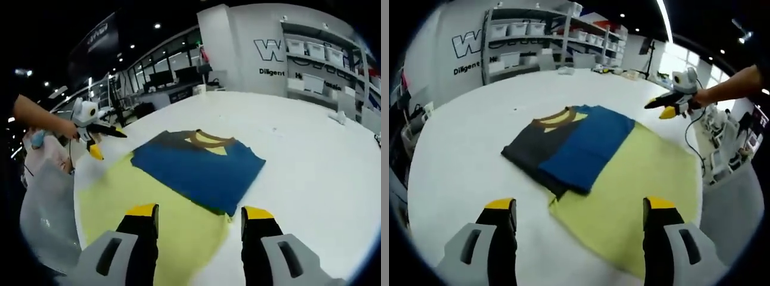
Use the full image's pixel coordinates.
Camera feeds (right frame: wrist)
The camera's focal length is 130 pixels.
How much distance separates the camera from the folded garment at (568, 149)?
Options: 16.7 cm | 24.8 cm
24.8 cm

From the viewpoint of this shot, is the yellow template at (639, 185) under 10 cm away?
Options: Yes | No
No

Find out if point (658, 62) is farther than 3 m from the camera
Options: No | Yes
Yes

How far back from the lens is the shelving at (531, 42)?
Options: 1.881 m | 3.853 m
1.881 m

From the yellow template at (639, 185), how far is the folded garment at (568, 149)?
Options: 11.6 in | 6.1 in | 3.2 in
6.1 in

